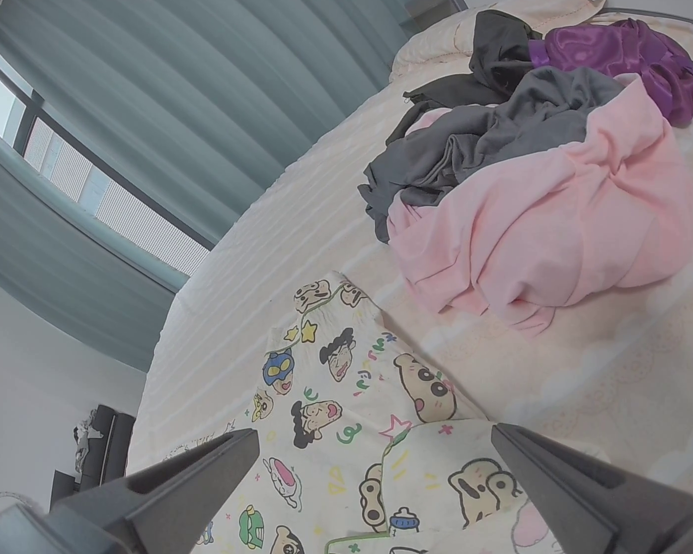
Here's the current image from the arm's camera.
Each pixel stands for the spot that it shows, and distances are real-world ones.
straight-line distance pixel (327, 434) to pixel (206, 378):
36.3 cm
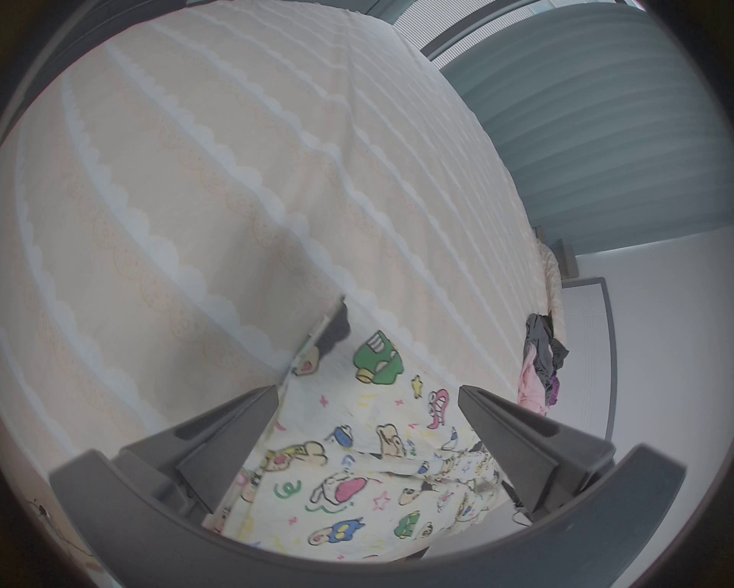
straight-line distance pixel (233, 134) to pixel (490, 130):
143.2 cm
